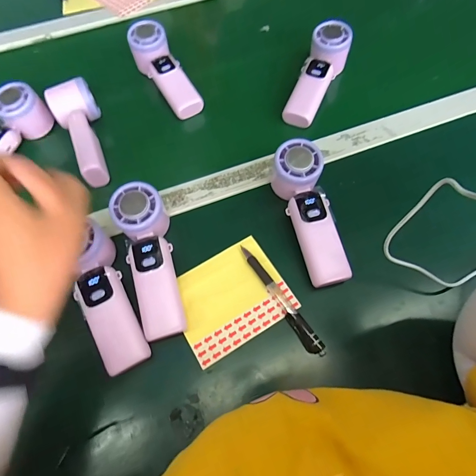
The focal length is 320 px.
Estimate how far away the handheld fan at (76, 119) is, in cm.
43.0
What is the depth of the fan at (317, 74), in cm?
46.5
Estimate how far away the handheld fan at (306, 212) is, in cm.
37.0
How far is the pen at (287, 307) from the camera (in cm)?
34.5
